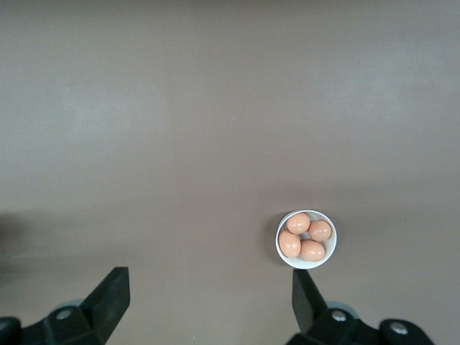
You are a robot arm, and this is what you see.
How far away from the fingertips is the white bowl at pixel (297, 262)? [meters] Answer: About 0.42 m
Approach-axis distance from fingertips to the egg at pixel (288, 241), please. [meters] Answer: About 0.36 m
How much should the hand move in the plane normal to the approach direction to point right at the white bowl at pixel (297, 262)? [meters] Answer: Right by 0.14 m and down by 0.16 m
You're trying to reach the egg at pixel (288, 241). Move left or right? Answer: Right
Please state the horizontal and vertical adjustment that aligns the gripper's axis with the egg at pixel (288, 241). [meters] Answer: Right by 0.12 m and down by 0.11 m
